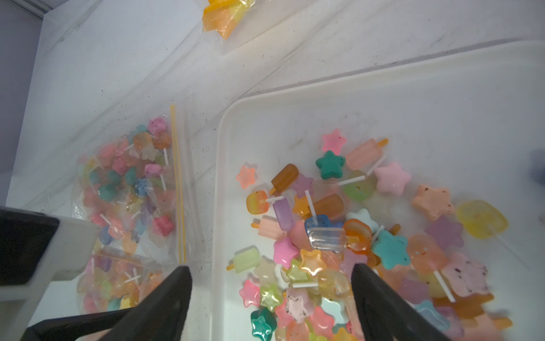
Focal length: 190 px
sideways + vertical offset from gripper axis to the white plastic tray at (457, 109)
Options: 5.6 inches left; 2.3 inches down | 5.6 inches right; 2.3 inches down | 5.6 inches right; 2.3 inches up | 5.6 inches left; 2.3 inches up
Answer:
5.6 inches right; 2.3 inches up
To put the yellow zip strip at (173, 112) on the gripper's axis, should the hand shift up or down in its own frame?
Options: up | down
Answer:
up
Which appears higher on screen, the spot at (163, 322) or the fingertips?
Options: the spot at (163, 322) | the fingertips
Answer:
the fingertips
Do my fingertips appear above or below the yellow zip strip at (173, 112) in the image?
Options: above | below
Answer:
below
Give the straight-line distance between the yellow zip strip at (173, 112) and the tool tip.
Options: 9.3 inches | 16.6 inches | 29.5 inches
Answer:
9.3 inches
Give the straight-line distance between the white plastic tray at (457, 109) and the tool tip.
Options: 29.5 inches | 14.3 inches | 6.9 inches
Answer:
6.9 inches
